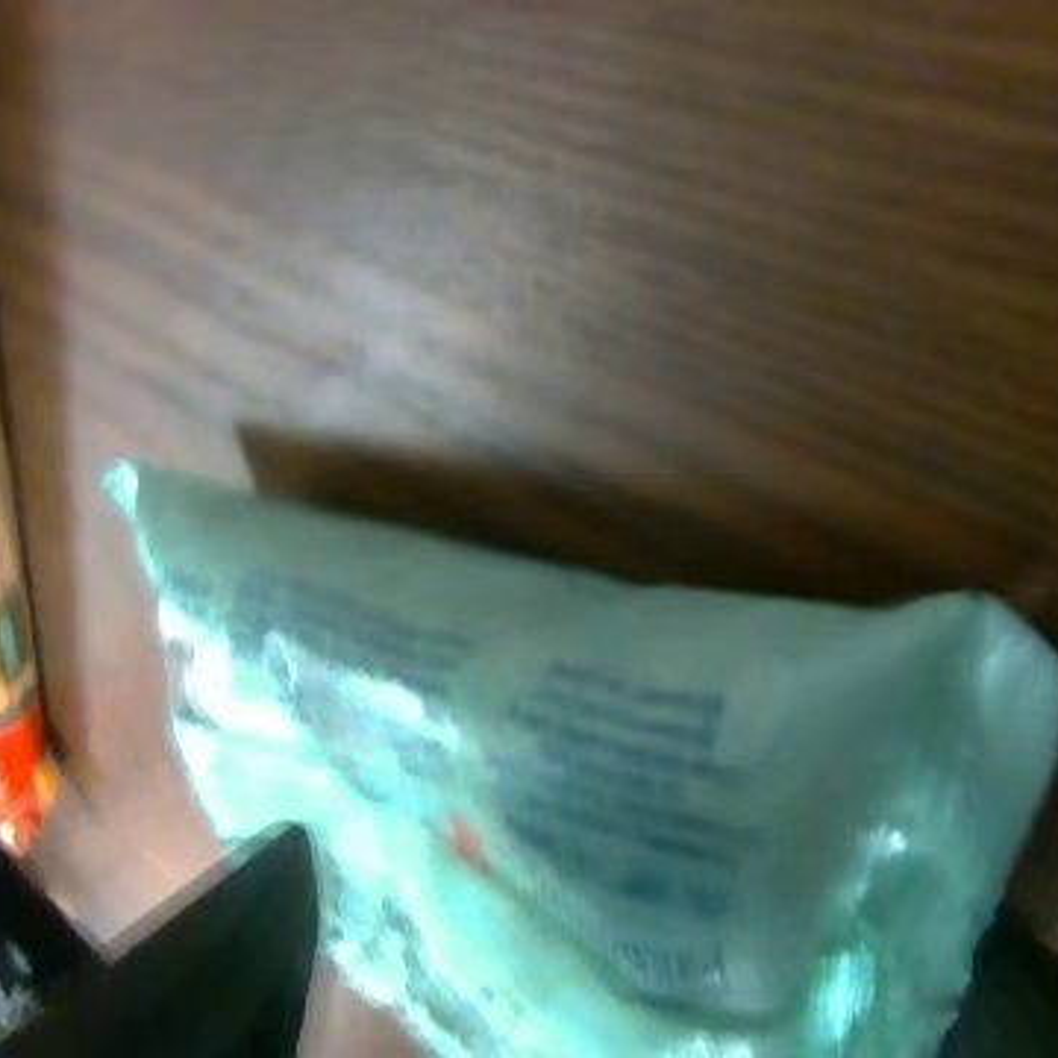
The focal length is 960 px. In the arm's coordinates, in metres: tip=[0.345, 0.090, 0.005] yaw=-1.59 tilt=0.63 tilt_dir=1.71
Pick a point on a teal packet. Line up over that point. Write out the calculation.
Teal packet: at (662, 797)
Where the gripper would land: (597, 875)
Offset right in the picture ≈ 0.010 m
Offset up in the picture ≈ 0.020 m
Picture right, in the arm's axes = (cos(yaw), sin(yaw)) = (cos(-1.59), sin(-1.59)) = (-0.019, -1.000)
Picture up, in the arm's axes = (-sin(yaw), cos(yaw)) = (1.000, -0.019)
Move = offset right × picture right + offset up × picture up = 0.010 × (-0.019, -1.000) + 0.020 × (1.000, -0.019) = (0.020, -0.010) m
Target = tip + move = (0.345, 0.090) + (0.020, -0.010) = (0.365, 0.080) m
Length of the move = √(0.020² + (-0.010)²) = 0.022 m
Lined up already (within 0.02 m)? 0.022 ≥ 0.02, so no
